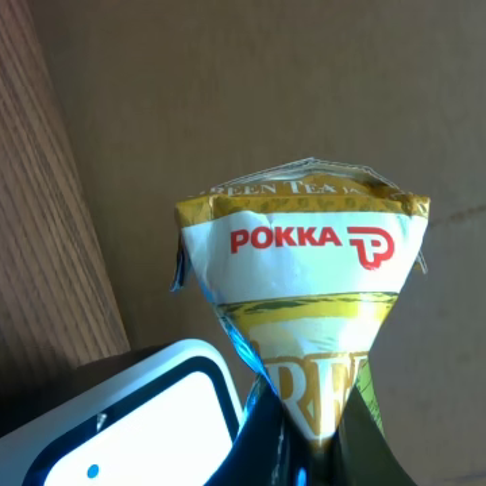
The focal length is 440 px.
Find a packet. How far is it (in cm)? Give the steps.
Location: (301, 235)
Endpoints: (177, 219), (378, 329)
Size in the image = sqrt((378 - 177)^2 + (329 - 219)^2) = 229 px
Real size ≈ 5.2 cm
Depth = focal length * real size / size in the image = 440 * 5.2 / 229 = 10.0 cm
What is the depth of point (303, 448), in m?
0.078
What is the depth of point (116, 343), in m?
0.254
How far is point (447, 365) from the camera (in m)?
0.249
